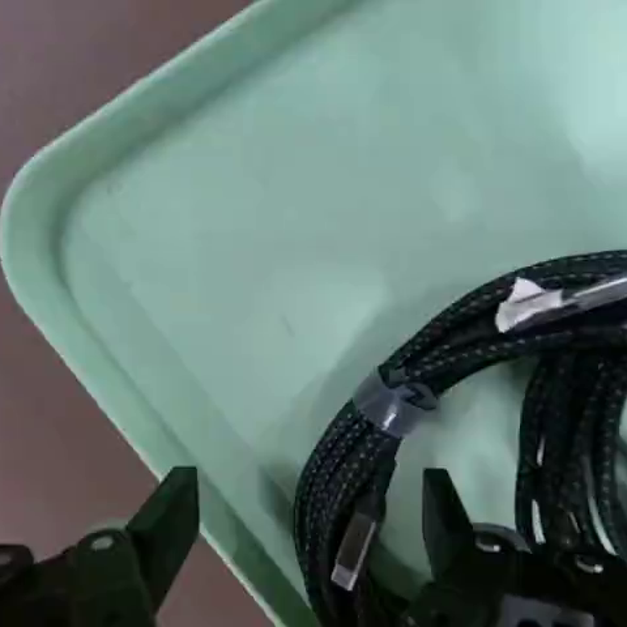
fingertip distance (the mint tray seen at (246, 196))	0.09 m
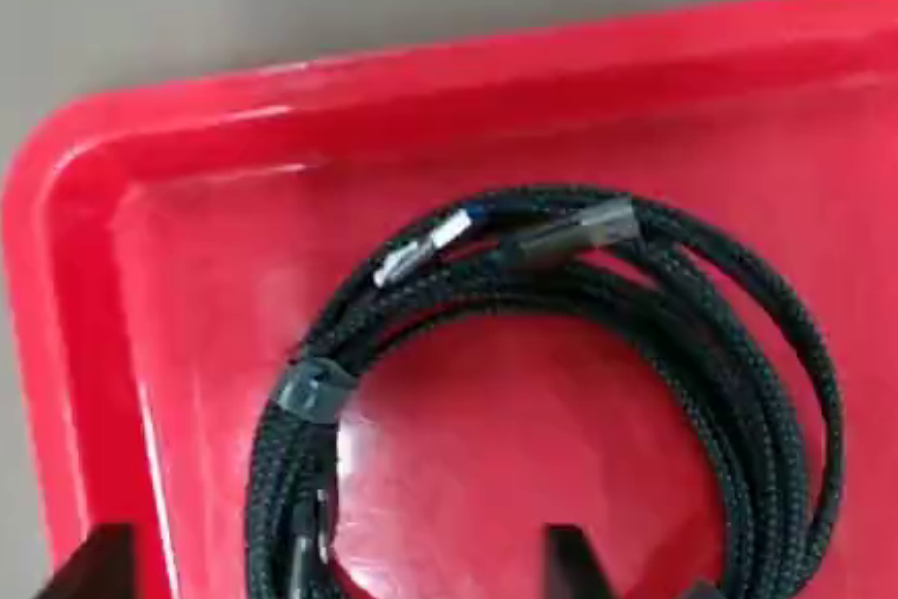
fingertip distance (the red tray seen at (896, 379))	0.20 m
